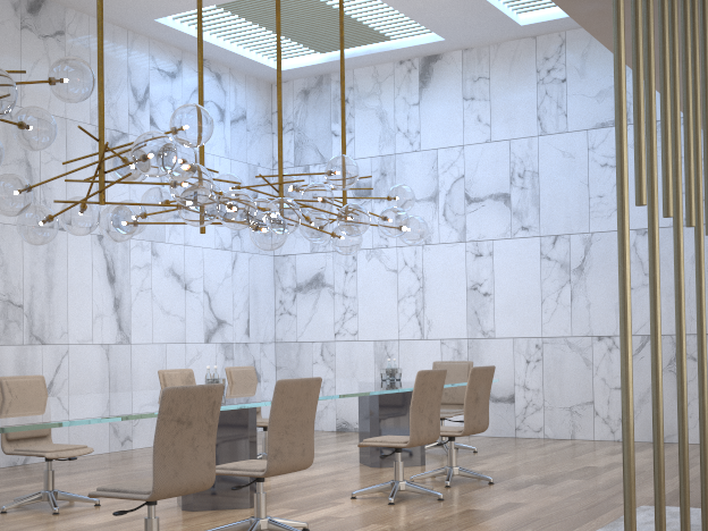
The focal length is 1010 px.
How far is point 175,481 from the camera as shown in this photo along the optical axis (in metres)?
5.10

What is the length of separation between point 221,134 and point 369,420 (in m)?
5.44

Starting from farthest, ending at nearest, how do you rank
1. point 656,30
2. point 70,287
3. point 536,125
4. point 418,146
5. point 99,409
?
point 418,146 > point 536,125 > point 70,287 > point 99,409 > point 656,30

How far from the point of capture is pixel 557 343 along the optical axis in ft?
40.5

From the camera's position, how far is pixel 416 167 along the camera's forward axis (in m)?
13.5

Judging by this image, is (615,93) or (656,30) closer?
(615,93)

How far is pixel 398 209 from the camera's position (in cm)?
892

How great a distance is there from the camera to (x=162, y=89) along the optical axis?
41.5 ft

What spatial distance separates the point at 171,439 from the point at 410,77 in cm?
931

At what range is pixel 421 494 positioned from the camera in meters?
7.89

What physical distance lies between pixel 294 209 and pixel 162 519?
7.99 ft

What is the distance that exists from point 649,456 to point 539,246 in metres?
3.24

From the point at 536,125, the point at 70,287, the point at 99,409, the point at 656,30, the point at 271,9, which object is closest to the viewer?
the point at 656,30

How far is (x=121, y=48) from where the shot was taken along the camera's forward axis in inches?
474

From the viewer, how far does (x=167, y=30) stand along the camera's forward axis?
12.2m

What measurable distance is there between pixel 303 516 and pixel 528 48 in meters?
7.79

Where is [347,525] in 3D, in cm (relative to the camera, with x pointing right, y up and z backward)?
(-4, -171, -653)

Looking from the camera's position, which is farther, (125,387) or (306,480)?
(125,387)

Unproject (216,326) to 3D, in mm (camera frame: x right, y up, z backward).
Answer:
(-1826, -806, -13273)

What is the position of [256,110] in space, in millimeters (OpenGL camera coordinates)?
(-1376, 2186, -14379)

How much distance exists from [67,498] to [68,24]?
19.5ft

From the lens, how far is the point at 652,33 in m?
2.23

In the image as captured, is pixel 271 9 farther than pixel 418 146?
No
